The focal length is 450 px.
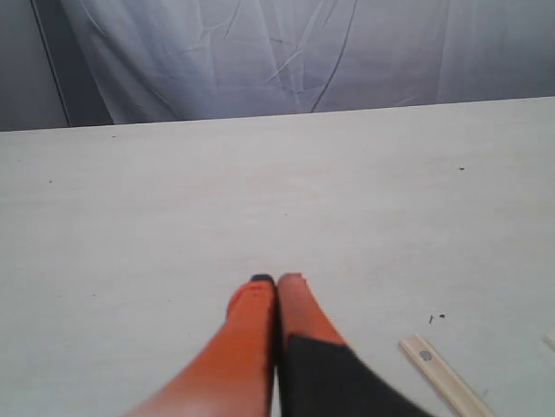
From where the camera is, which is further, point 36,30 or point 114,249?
point 36,30

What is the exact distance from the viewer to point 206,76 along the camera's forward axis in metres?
0.800

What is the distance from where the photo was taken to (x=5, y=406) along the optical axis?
303 millimetres

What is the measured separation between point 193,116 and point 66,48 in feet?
0.969

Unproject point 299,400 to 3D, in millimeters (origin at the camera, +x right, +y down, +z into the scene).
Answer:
(3, 27, 66)

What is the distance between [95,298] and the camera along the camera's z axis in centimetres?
38.0

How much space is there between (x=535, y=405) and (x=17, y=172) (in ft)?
1.892

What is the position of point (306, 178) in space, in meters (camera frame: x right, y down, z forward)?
(0.034, -0.035, 0.526)

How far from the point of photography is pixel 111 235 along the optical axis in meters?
0.448

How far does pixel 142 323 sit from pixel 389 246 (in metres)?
0.227

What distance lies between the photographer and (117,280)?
39.7 centimetres

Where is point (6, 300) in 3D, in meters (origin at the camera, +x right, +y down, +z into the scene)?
(-0.226, 0.076, 0.381)

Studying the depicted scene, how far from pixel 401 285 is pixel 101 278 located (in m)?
0.259

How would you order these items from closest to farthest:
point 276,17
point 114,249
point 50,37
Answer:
point 114,249
point 276,17
point 50,37

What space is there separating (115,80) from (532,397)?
85.0 centimetres

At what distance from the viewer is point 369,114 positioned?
2.202 ft

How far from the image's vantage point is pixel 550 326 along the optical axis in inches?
13.49

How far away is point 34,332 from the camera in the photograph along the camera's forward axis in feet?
1.157

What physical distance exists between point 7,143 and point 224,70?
360mm

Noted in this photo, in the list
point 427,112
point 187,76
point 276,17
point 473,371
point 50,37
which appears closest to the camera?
point 473,371

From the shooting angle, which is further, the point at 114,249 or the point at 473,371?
the point at 114,249

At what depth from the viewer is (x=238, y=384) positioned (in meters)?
0.070

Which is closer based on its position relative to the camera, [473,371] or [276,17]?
[473,371]
